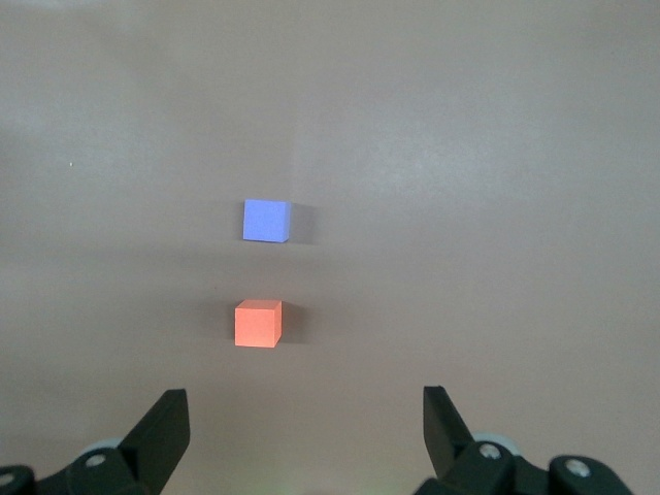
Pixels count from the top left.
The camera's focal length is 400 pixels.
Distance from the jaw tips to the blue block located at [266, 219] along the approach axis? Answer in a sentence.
The forward offset of the blue block located at [266, 219] from the gripper's fingertips along the tool axis is 43.9 centimeters.
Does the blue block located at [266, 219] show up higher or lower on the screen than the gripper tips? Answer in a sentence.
The blue block located at [266, 219] is higher in the shot.
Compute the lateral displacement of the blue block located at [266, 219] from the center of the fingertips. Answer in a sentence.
The lateral shift required before the jaws line up with the blue block located at [266, 219] is 8.3 centimeters to the left.
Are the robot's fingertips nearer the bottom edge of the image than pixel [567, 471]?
No.
